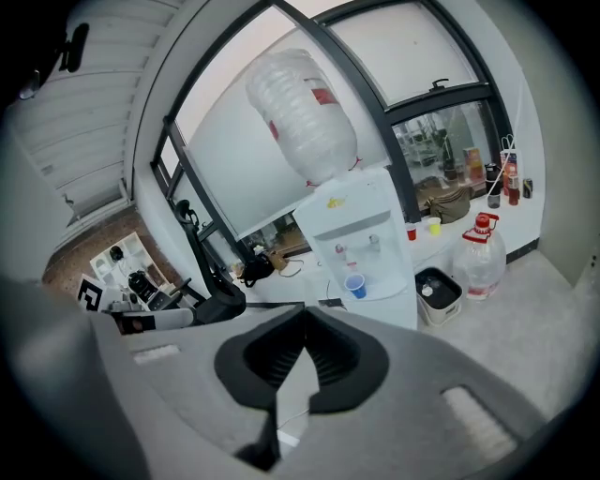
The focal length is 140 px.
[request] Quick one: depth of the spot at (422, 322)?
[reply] 0.56 m
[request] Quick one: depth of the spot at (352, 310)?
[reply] 0.58 m
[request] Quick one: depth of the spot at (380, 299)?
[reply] 0.48 m
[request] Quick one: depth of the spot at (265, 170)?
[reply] 1.07 m
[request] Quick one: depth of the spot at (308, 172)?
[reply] 0.44 m
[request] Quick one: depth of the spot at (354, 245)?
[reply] 0.46 m
